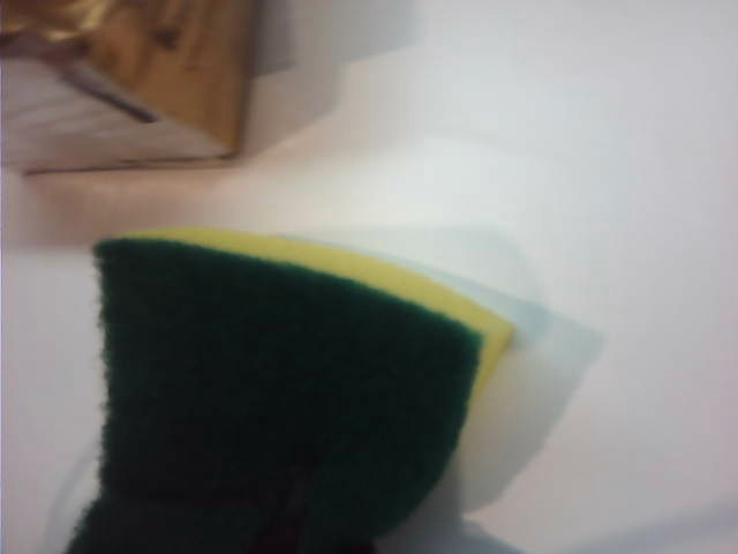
Q1. How far is point (179, 128) from me, looking through this camera? I need it in centimetres.
A1. Approximately 12.3 cm

Q2. which is nearer, point (35, 100) or point (486, 191)
A2. Point (486, 191)

Q3. From where this photo was taken, how far away is point (57, 97)? I need it in centimetres.
A3. Approximately 11.8 cm

